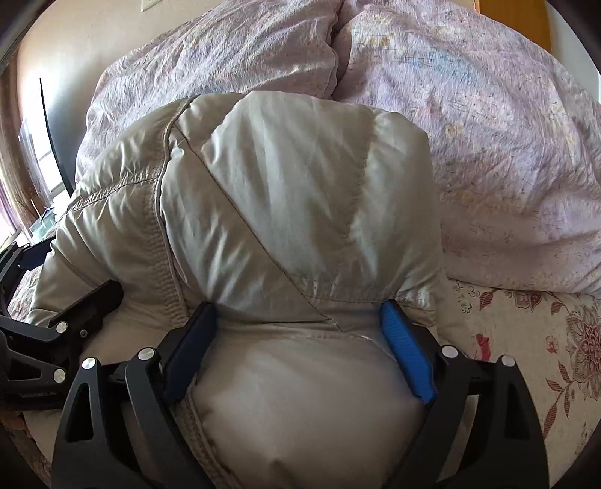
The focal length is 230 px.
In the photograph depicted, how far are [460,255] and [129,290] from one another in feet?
0.877

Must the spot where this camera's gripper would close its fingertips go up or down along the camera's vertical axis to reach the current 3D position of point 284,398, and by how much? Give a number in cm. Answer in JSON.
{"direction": "down", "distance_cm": 1.9}

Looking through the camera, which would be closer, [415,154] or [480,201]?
[415,154]

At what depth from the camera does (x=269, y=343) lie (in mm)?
97

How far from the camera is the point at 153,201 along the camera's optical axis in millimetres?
100

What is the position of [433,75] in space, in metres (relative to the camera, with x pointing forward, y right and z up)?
(0.146, 0.126, 0.159)

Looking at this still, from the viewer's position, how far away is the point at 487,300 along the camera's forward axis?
167mm

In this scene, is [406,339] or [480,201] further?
[480,201]

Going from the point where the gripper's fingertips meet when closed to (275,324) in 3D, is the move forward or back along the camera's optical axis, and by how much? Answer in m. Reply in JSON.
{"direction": "back", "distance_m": 0.027}

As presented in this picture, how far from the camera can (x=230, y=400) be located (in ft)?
0.226

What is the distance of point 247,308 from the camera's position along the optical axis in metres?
0.101

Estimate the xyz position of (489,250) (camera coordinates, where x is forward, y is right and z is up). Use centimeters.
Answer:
(17.4, 18.9, -0.6)

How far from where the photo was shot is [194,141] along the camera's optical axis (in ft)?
0.350

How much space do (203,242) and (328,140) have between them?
0.071 meters

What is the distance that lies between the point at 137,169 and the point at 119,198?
0.78 inches

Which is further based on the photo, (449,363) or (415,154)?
(415,154)

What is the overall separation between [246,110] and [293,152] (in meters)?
0.040

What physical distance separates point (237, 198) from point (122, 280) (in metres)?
0.082

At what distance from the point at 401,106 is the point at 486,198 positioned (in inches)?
4.71

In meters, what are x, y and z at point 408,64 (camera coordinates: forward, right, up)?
(0.155, 0.105, 0.174)

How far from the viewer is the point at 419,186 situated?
8.8cm

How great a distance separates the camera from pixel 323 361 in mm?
86

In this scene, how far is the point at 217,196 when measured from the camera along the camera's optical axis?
0.098 meters

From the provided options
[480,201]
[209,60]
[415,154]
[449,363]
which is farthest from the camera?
[209,60]

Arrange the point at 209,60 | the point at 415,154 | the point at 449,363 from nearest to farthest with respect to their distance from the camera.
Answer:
the point at 449,363 < the point at 415,154 < the point at 209,60

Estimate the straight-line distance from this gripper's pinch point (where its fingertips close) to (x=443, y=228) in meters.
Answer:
0.158

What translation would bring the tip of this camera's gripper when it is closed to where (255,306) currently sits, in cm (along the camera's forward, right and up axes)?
(-2.8, -2.1, 0.9)
